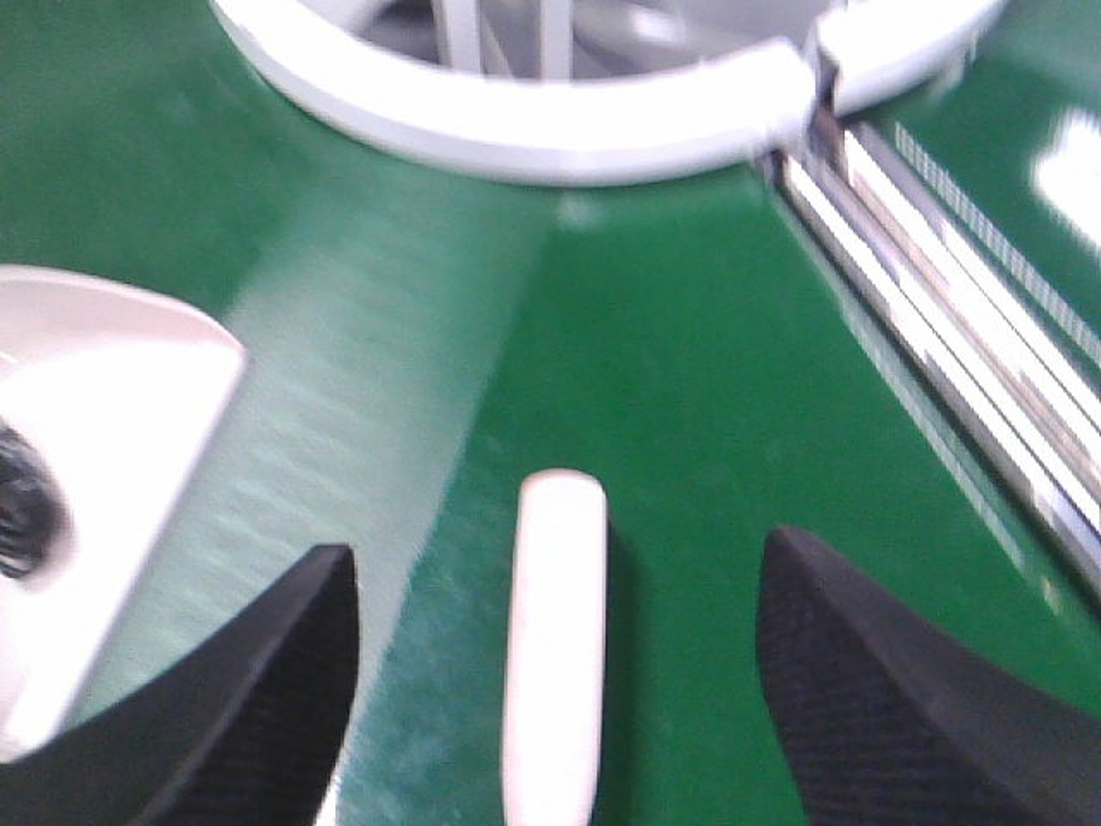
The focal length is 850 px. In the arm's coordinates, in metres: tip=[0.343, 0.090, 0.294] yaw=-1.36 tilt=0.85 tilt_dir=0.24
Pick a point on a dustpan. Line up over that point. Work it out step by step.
Dustpan: pixel (121, 377)
Spot straight below the gripper: (550, 745)
Offset right in the image ~ -0.239 m
Offset up in the image ~ 0.189 m
Image right, in the arm's axes = (cos(yaw), sin(yaw)) = (cos(-1.36), sin(-1.36)) = (0.209, -0.978)
Image up, in the arm's axes = (-sin(yaw), cos(yaw)) = (0.978, 0.209)
Move = offset right * image right + offset up * image up = -0.239 * (0.209, -0.978) + 0.189 * (0.978, 0.209) = (0.135, 0.273) m
New position = tip + move = (0.343, 0.090) + (0.135, 0.273) = (0.478, 0.363) m
Distance to move = sqrt(0.135**2 + 0.273**2) = 0.305 m
Lined up to begin with (within 0.02 m)? 0.305 >= 0.02, so no
